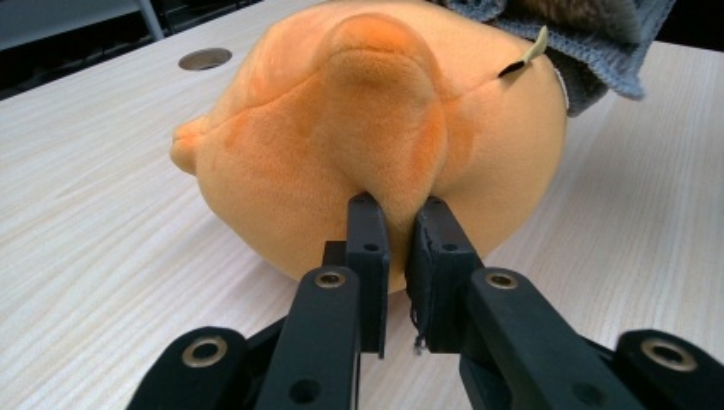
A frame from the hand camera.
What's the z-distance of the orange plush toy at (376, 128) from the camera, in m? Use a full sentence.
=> The orange plush toy at (376, 128) has a depth from the camera of 0.090 m.
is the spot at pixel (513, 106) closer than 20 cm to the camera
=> yes
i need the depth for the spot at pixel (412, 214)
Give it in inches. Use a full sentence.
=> The range from the camera to the spot at pixel (412, 214) is 3.7 in.
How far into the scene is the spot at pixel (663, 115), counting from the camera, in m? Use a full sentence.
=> The z-distance from the camera to the spot at pixel (663, 115) is 0.255 m.
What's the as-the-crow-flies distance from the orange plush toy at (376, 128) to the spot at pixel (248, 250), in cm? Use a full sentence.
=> Between the orange plush toy at (376, 128) and the spot at pixel (248, 250), the distance is 12.0 cm.
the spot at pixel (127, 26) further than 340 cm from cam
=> no
